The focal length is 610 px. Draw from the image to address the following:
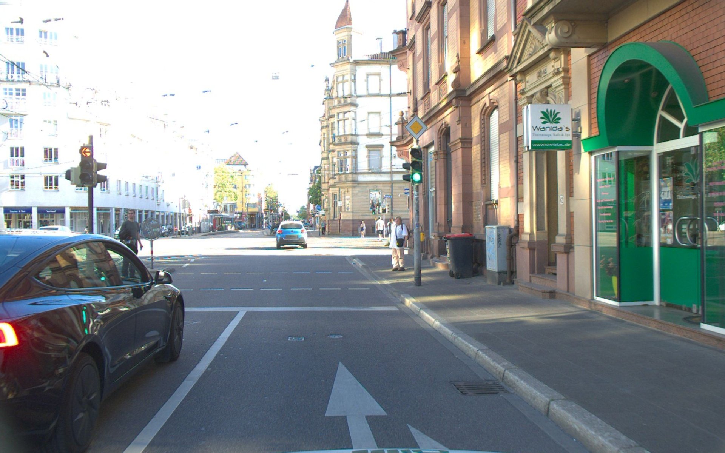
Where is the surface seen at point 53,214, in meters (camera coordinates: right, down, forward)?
(-32.96, -0.80, 63.90)

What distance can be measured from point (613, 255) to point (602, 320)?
1383 millimetres

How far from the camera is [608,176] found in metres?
9.67

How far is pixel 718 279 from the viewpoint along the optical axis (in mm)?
7125

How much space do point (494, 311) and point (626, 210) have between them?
2.58m

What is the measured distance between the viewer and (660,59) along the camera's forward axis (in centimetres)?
735

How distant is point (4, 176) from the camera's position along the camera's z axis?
62016 millimetres

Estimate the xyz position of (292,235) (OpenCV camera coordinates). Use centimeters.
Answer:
(-417, 66, 3319)

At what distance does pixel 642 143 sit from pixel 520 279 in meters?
4.83

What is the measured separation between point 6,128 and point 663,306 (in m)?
68.0

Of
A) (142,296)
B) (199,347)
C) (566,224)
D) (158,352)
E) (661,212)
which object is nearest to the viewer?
(142,296)

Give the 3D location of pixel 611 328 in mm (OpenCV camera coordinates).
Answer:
(3280, 1358, 8240)

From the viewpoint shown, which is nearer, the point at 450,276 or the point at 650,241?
the point at 650,241

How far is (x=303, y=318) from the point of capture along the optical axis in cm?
1008

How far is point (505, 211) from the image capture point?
14.4 m

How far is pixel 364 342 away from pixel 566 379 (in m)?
2.96

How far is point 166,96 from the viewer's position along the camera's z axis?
68.3ft

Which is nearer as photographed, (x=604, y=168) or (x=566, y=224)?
(x=604, y=168)

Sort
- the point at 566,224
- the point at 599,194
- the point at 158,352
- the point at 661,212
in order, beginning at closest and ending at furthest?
the point at 158,352
the point at 661,212
the point at 599,194
the point at 566,224

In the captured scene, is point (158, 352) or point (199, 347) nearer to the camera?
point (158, 352)

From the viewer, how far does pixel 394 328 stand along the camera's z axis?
9.18m

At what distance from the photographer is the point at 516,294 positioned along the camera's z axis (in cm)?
1196

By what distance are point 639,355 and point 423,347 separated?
256cm
